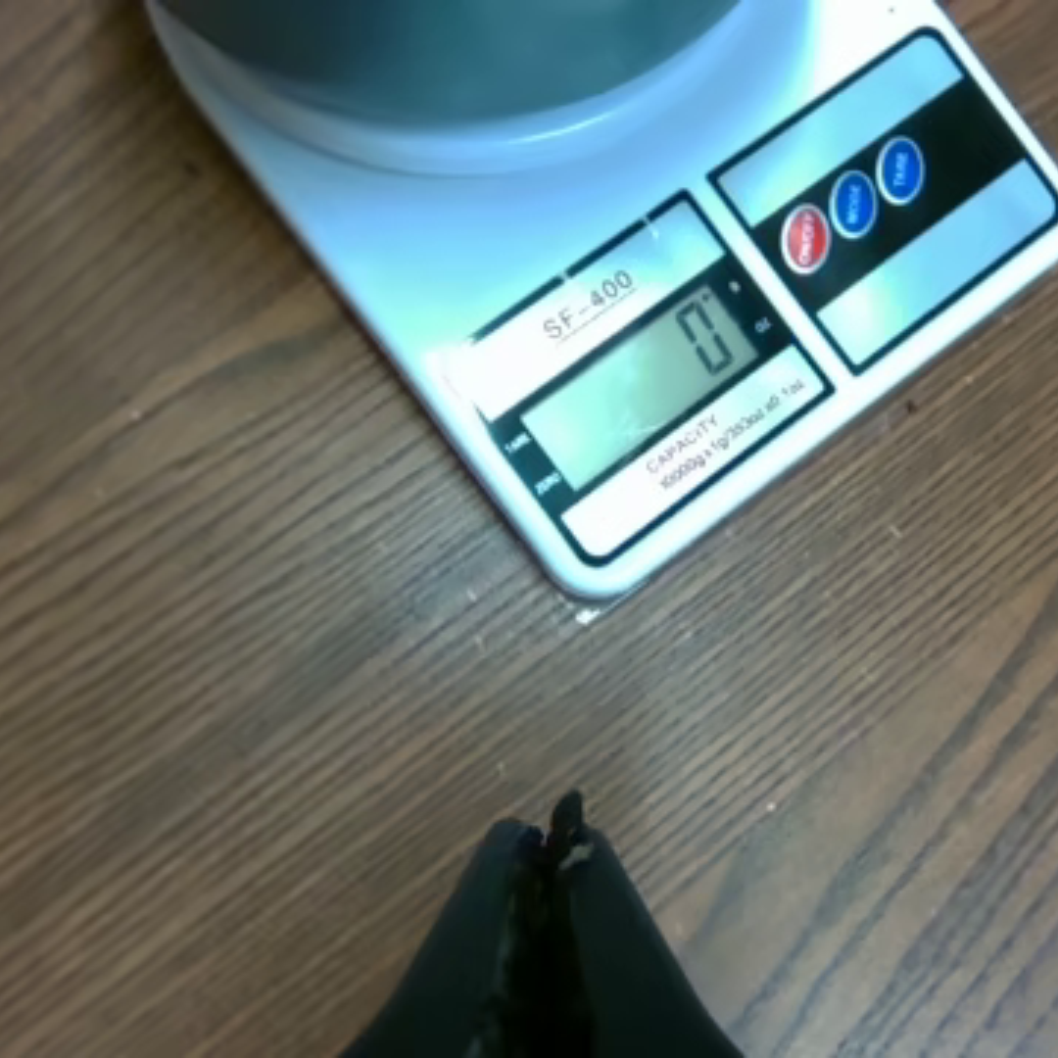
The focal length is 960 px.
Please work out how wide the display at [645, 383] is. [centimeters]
The breadth of the display at [645, 383] is about 2.0 cm.
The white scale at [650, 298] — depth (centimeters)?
The white scale at [650, 298] sits 20.6 cm from the camera.
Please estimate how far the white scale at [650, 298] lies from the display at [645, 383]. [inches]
A string stretched from the white scale at [650, 298] to the display at [645, 383] would measure 0.7 in.
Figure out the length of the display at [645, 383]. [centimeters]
The maximum extent of the display at [645, 383] is roughly 5.1 cm.
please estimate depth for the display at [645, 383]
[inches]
Relative to the camera, the display at [645, 383] sits at a depth of 8.1 in.
